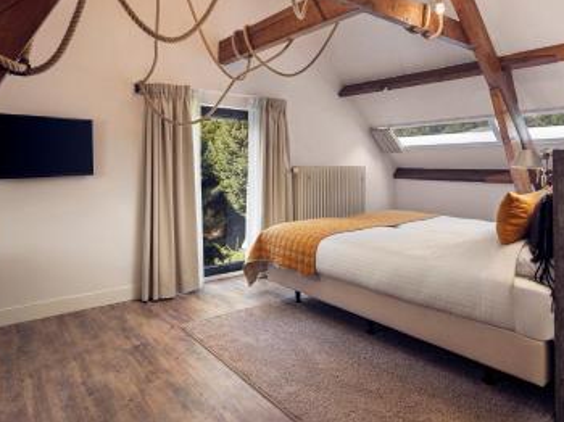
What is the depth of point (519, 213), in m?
2.291
